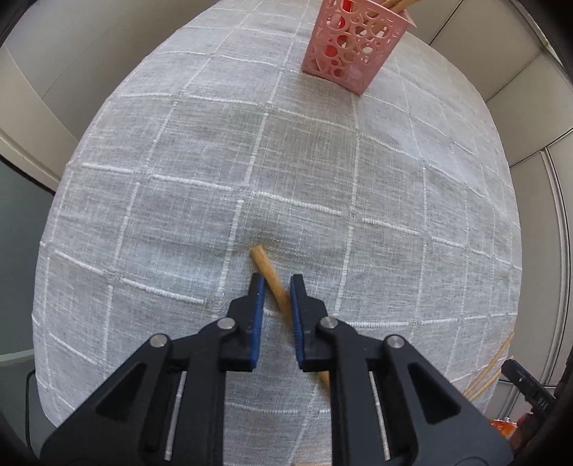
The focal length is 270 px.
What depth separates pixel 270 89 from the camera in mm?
163

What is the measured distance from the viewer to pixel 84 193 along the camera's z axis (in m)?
0.119

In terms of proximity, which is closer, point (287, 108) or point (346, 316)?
point (346, 316)

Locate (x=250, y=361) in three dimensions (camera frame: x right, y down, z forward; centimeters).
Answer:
(-0.8, 3.9, 5.9)

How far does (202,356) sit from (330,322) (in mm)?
43

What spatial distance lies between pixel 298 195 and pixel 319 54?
0.138 meters

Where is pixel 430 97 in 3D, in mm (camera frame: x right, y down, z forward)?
(208, -178, 213)

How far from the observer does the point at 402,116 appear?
0.611 feet

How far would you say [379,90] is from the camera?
190 millimetres

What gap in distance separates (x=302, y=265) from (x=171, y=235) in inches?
3.17

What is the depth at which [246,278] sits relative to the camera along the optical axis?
12.8 cm

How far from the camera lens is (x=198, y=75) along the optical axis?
0.515ft

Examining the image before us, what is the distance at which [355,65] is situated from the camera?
0.504 feet

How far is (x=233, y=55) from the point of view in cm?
17.0

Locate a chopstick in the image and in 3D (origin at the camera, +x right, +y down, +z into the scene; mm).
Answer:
[267, 268], at (-5, 22, 127)

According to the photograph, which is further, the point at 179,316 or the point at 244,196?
the point at 244,196
